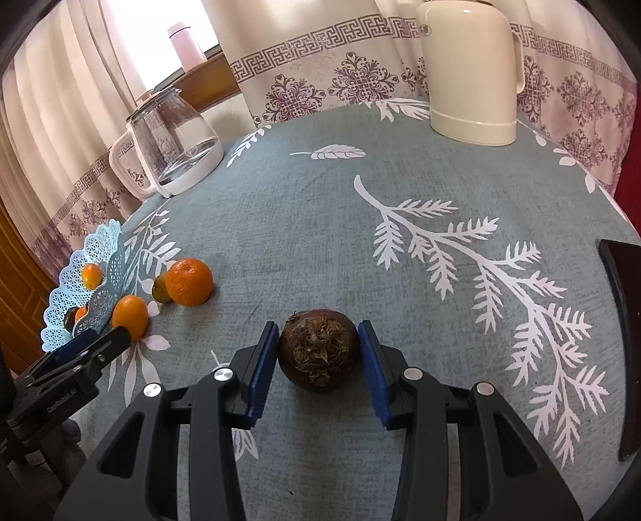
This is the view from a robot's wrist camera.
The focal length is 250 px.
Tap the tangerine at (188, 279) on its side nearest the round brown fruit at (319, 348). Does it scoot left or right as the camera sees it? Left
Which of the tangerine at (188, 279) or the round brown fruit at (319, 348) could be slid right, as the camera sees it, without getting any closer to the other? The round brown fruit
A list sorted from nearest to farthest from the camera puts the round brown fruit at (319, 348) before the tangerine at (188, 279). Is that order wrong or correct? Correct
